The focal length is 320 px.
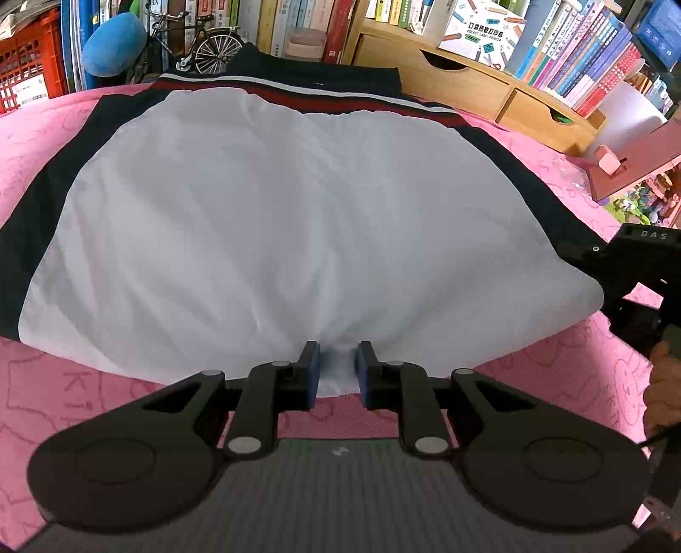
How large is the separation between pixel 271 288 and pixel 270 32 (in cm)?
33.0

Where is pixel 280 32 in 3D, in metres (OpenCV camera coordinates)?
(-0.072, -0.299, 0.289)

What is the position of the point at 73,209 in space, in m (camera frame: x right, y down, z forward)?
(-0.169, -0.048, 0.147)

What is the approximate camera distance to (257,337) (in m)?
0.149

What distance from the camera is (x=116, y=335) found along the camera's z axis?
13.6 cm

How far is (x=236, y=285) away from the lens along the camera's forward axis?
156 mm

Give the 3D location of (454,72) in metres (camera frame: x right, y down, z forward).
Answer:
(0.143, -0.270, 0.326)

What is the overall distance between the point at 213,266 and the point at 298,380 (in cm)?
8.4

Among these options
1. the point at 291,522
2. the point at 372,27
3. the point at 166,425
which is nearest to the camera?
the point at 291,522

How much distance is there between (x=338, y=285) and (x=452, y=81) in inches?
13.56

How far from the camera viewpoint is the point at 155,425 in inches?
2.40

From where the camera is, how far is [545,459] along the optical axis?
4.9cm

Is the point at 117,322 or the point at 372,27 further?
the point at 372,27

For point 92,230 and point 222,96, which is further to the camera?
point 222,96

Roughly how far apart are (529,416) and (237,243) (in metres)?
0.152

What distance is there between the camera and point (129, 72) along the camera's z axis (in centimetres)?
24.7

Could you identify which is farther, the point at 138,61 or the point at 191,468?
the point at 138,61

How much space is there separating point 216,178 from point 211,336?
0.312ft

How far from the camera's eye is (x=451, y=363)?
0.158 meters

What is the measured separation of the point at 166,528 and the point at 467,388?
81 mm

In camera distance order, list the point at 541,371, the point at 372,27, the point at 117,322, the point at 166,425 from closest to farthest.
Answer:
1. the point at 166,425
2. the point at 117,322
3. the point at 541,371
4. the point at 372,27

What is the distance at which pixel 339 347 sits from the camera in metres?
0.154

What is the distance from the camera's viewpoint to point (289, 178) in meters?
0.194
